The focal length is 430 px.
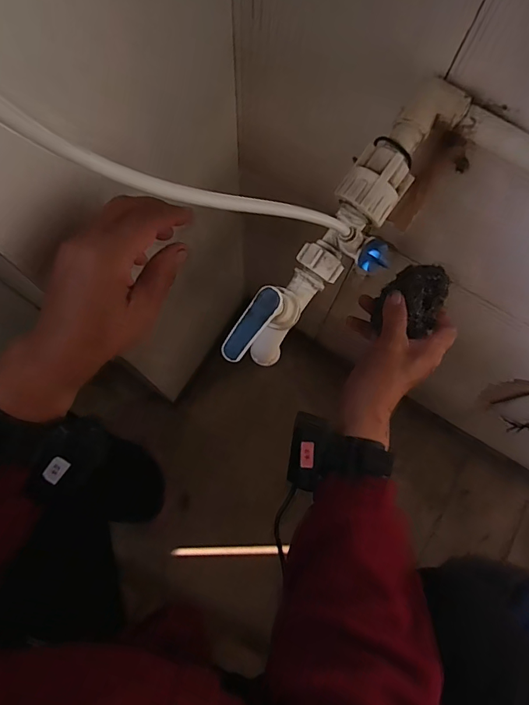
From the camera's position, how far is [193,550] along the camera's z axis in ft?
2.483

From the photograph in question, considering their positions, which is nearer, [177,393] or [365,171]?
[365,171]

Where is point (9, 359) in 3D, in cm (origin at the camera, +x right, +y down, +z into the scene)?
(-16.3, 0.5, 27.2)

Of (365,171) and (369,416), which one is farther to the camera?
(369,416)

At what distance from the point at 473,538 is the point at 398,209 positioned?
65.0cm

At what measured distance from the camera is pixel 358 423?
40.9 cm

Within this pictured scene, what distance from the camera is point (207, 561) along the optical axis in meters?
0.753

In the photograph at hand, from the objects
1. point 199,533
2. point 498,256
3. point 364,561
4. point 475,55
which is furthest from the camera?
point 199,533

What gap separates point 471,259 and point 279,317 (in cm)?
25.0

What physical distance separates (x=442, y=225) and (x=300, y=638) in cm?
38.5

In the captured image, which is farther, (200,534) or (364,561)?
(200,534)

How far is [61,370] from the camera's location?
274 mm

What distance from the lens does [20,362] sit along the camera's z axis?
0.270 metres

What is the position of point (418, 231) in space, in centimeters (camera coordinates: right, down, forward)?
(15.6, -12.3, 43.2)

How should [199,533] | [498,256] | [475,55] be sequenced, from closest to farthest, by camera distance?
1. [475,55]
2. [498,256]
3. [199,533]

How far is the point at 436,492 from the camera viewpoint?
2.616 feet

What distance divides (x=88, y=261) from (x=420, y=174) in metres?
0.287

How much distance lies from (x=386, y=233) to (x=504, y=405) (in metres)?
0.358

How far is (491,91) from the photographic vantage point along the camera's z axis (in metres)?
0.282

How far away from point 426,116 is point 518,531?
77.5 cm

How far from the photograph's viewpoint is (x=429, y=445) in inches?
31.85

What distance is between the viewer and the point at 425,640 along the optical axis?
0.343 metres

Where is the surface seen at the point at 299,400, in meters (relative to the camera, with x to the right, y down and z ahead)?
(0.068, 0.093, 0.823)
